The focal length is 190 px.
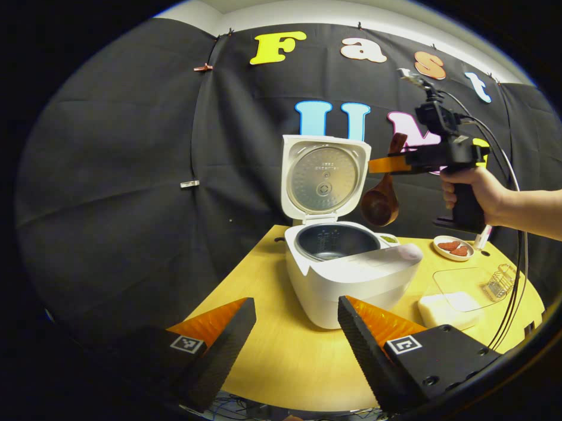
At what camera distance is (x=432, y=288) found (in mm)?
323

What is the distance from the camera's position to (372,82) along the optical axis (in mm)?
611

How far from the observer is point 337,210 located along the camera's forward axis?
0.545 meters

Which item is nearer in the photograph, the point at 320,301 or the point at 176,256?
the point at 320,301

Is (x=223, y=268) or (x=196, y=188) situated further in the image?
(x=223, y=268)

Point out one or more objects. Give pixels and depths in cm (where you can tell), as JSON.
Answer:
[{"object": "rice cooker", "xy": [350, 275], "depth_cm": 25.5}, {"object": "wire rack", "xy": [499, 281]}, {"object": "white box", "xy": [449, 308]}]

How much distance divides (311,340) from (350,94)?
992 mm

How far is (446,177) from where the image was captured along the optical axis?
18.6 cm

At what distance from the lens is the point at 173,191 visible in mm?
752

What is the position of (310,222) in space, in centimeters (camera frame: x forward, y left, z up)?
(53.4, -8.4, -3.8)

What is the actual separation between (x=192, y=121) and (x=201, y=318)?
0.957 m

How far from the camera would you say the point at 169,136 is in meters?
0.670

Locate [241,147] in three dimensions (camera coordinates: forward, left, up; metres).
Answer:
(0.839, 0.188, 0.336)

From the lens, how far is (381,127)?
67.7cm

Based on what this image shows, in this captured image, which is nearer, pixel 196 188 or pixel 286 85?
pixel 286 85

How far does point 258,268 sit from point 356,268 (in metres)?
0.375

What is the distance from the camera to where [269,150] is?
82.7 cm

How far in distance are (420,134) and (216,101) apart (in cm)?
99.0
